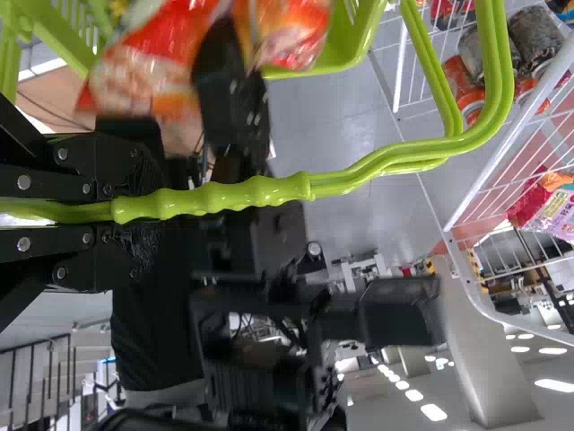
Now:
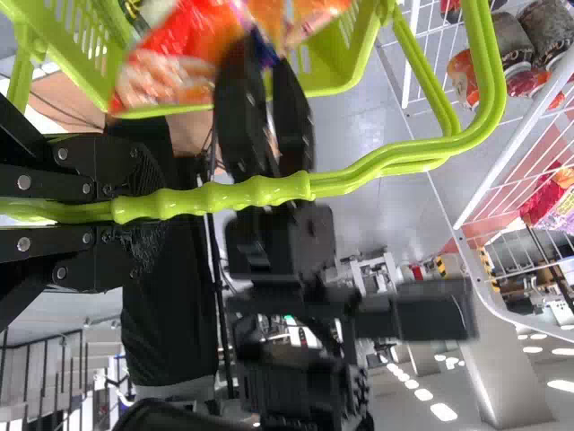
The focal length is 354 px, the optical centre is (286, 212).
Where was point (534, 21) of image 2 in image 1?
[520, 30]
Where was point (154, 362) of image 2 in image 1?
[145, 366]
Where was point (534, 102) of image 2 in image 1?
[523, 107]
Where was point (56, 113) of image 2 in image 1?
[44, 114]
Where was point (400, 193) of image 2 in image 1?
[390, 195]
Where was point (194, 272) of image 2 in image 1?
[185, 275]
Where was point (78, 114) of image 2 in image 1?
[67, 115]
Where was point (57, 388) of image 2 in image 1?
[44, 394]
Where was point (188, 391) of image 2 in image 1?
[181, 396]
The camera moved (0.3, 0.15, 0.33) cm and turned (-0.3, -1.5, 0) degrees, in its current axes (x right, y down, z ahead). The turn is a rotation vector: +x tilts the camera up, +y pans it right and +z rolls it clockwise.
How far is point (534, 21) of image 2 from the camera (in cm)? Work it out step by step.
Match in image 1: (520, 30)
Lens distortion: small
Corrected for the turn = (520, 30) rotated by (0.3, 1.5, 0) degrees = (534, 24)
Disparity in y = 24 - 21 = 3 px, too small to triangulate
Depth ≈ 52.1 cm
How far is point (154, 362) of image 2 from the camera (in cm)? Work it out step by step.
Match in image 1: (145, 366)
Lens distortion: small
Corrected for the turn = (145, 366) rotated by (0.3, 1.5, 0) degrees = (156, 362)
Disparity in x = 156 - 154 = 2 px, too small to triangulate
Depth ≈ 108.1 cm
